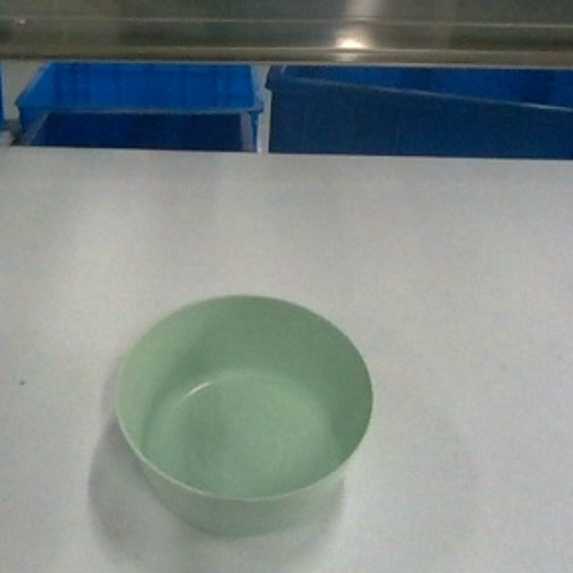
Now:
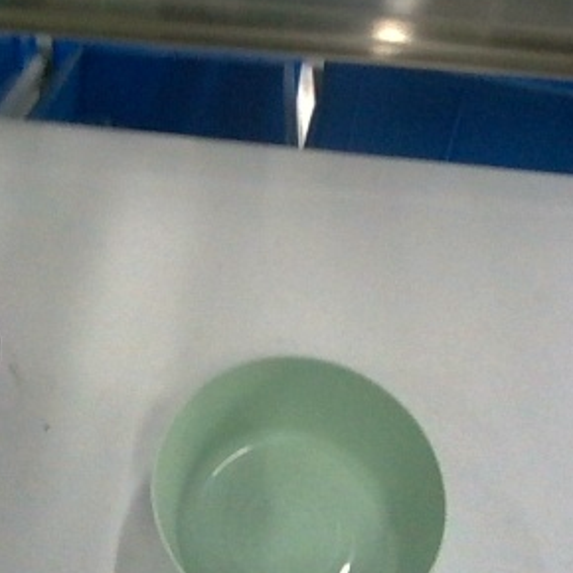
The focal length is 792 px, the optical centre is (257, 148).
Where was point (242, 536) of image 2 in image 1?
[201, 453]
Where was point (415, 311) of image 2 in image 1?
[353, 272]
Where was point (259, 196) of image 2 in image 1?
[210, 192]
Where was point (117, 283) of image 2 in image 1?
[83, 267]
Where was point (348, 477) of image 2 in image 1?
[295, 401]
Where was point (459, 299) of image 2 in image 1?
[392, 260]
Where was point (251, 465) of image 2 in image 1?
[209, 398]
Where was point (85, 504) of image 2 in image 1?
[60, 438]
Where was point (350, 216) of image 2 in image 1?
[293, 202]
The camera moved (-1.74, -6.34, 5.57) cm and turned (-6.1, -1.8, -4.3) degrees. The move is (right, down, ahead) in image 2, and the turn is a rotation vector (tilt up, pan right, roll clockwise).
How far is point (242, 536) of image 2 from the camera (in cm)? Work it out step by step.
In image 1: (201, 453)
Lens distortion: small
With the camera's turn undone = (201, 453) rotated by (6.1, 1.8, 4.3) degrees = (209, 355)
Disparity in y = 355 - 536 = -181 px
Pixels from centre = 355 - 148 = 207 px
Depth = (focal length × move down - pixels from centre × move ahead) / disparity = (792 × (-6.34) - 207 × 5.57) / (-181) = (-5021.28 - 1152.99) / (-181) = -6174.27 / (-181) = 34.1 cm
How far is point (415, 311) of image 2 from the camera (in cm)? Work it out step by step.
In image 1: (353, 272)
Lens distortion: small
With the camera's turn undone = (353, 272) rotated by (6.1, 1.8, 4.3) degrees = (371, 195)
Disparity in y = 195 - 311 = -116 px
Pixels from centre = 195 - 148 = 47 px
Depth = (focal length × move down - pixels from centre × move ahead) / disparity = (792 × (-6.34) - 47 × 5.57) / (-116) = (-5021.28 - 261.79) / (-116) = -5283.07 / (-116) = 45.5 cm
